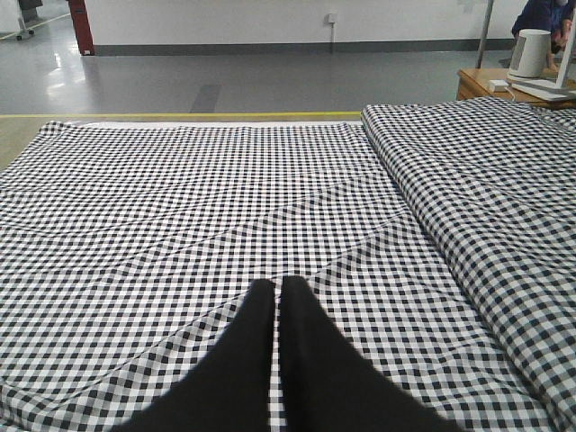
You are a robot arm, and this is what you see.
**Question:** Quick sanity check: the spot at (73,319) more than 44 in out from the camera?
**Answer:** Nope

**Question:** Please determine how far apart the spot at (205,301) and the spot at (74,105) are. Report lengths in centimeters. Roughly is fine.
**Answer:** Close to 327 cm.

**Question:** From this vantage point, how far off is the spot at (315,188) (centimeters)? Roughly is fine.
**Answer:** That's 109 cm.

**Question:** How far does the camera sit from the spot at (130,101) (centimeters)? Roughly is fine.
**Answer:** Roughly 355 cm from the viewpoint.

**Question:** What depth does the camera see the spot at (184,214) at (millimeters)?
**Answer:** It's roughly 992 mm from the lens.

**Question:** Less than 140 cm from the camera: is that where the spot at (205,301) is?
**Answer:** Yep

